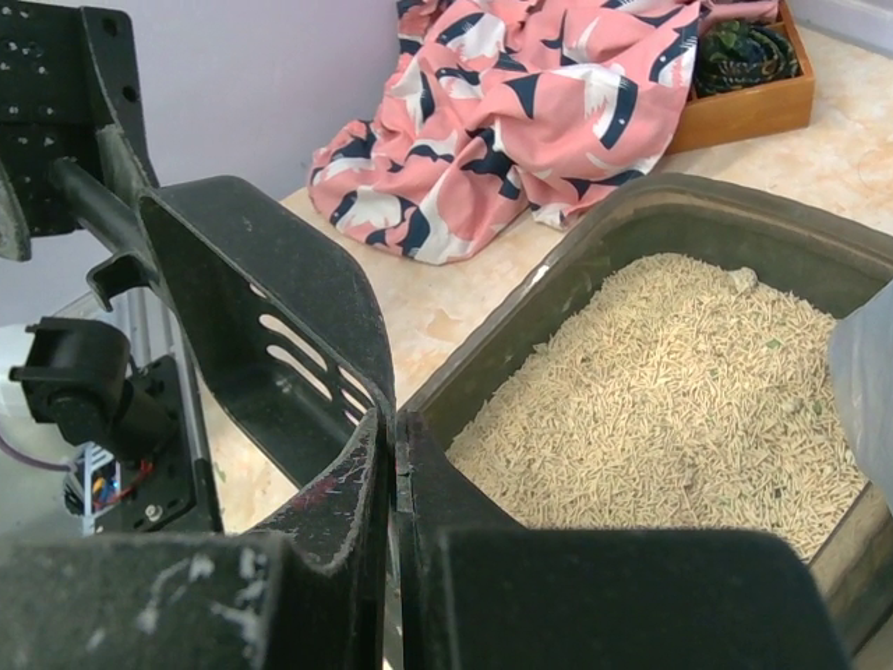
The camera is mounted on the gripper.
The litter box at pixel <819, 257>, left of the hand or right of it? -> right
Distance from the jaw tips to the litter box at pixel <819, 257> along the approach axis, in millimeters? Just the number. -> 192
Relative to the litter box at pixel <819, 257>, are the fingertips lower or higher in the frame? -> lower
